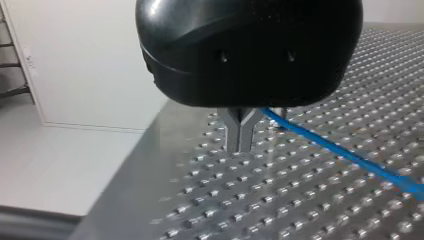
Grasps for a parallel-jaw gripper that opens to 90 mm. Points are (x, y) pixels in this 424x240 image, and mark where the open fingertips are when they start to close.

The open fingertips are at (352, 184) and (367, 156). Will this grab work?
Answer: Yes

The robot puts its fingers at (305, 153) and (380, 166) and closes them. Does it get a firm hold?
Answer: No

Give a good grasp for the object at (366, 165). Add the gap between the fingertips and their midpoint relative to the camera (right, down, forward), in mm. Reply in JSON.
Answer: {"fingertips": [[329, 178], [353, 144]], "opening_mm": 59, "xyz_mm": [106, 25, 254]}

